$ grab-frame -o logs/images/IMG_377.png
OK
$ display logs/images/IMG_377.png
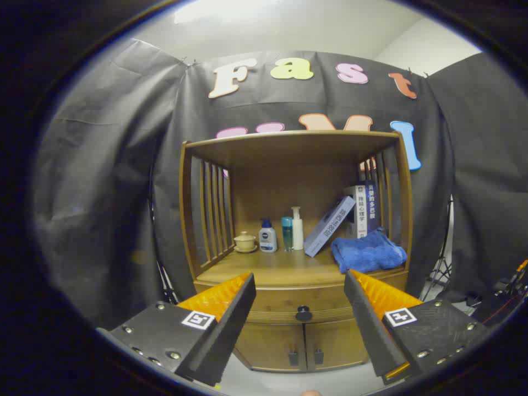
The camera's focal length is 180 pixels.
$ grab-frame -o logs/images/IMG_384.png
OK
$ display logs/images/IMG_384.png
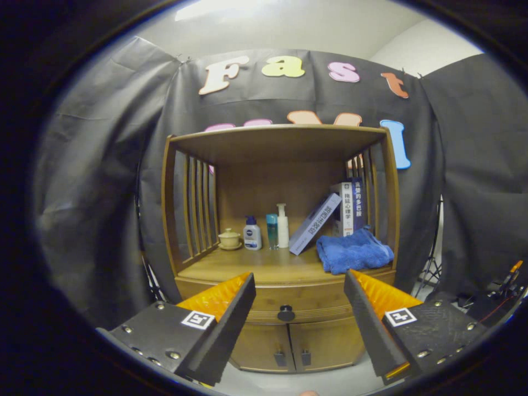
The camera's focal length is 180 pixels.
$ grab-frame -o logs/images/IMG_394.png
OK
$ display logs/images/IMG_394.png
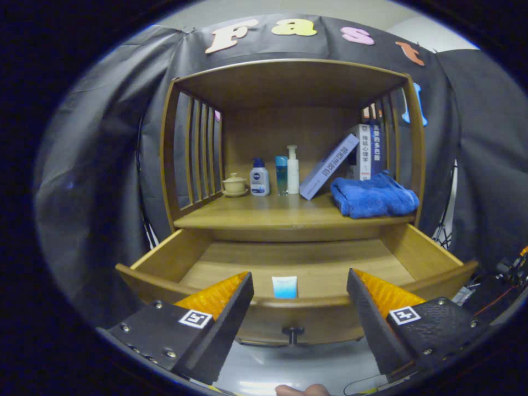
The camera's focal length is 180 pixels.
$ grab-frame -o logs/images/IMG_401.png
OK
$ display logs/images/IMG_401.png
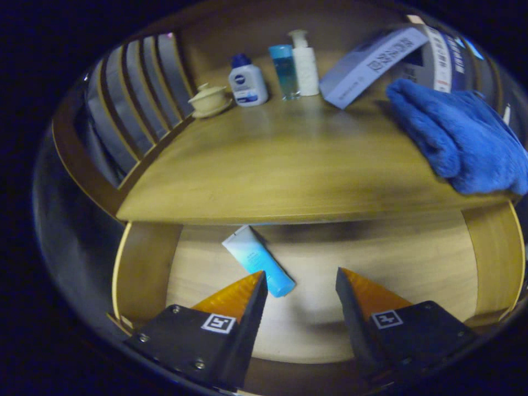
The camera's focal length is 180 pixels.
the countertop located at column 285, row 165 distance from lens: 15.3 cm
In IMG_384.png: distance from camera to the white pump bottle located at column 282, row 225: 64.7 cm
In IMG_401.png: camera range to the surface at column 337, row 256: 19.2 cm
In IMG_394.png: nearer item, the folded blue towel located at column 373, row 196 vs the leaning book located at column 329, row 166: The folded blue towel
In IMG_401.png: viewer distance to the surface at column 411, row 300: 12.0 cm
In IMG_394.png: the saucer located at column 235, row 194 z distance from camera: 59.2 cm
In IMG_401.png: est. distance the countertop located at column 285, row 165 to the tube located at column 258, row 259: 12.1 cm
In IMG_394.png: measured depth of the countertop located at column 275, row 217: 36.3 cm
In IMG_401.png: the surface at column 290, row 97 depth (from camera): 28.9 cm
